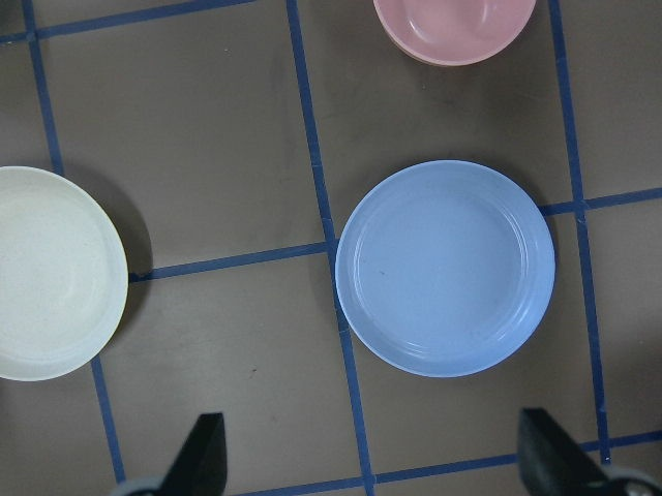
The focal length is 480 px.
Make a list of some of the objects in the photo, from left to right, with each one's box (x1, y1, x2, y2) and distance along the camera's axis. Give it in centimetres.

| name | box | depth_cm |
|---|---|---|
| white plate | [0, 166, 128, 380] | 46.2 |
| white plate | [335, 160, 554, 377] | 45.9 |
| pink bowl | [373, 0, 536, 66] | 43.6 |

